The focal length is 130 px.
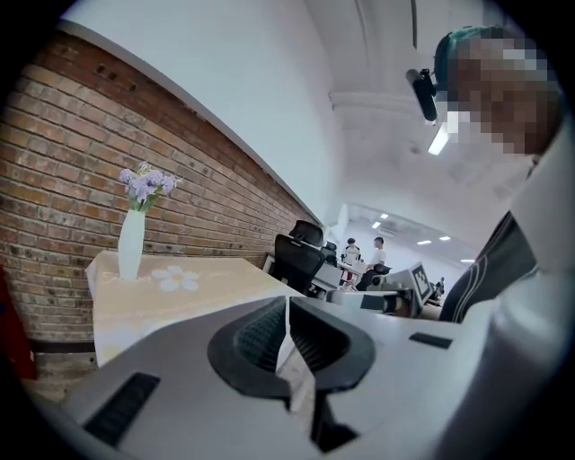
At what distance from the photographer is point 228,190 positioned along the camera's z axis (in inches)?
33.28

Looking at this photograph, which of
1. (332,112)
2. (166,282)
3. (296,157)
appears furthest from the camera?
(332,112)

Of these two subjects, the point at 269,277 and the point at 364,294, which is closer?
the point at 364,294

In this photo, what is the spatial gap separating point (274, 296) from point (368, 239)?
20.911 ft

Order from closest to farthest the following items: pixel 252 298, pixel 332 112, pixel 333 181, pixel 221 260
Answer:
1. pixel 252 298
2. pixel 221 260
3. pixel 332 112
4. pixel 333 181

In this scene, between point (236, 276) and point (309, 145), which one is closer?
point (236, 276)

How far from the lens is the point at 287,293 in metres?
0.684

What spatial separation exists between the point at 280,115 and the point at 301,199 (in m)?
0.879

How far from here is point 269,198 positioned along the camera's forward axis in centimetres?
123.5

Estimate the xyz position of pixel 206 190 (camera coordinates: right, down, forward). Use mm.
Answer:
(-480, -233, 711)

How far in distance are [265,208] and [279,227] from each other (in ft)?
1.311

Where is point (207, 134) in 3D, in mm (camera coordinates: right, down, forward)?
(-437, -522, 580)

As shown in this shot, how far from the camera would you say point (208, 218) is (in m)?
0.785

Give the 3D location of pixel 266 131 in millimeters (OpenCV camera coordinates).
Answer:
(-139, -641, 760)

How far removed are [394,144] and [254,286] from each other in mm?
3026

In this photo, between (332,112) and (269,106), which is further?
(332,112)

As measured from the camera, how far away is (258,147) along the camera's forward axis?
0.763 m

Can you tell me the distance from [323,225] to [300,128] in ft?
6.667

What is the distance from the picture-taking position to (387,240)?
17.355 ft

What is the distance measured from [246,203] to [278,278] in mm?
875

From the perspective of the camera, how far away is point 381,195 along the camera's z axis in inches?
98.39

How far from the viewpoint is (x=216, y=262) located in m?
0.698

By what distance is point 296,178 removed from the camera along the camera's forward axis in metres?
1.258
